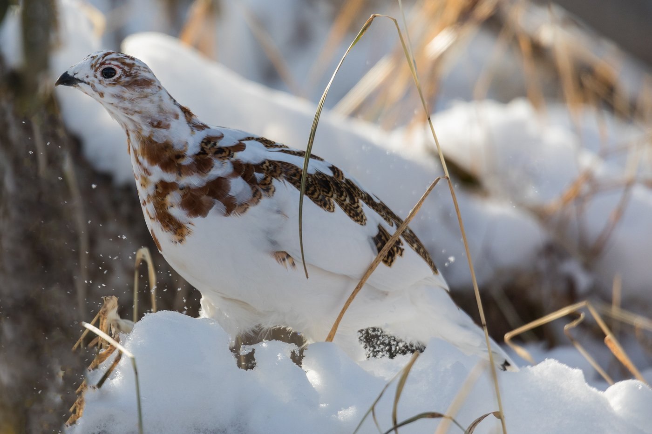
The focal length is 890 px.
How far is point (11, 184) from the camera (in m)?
0.787
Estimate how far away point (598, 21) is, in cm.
72.1
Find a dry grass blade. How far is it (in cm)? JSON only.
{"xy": [312, 140], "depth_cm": 57.2}
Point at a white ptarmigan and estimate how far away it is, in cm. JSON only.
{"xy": [258, 227], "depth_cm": 58.5}
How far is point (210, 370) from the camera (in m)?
0.582
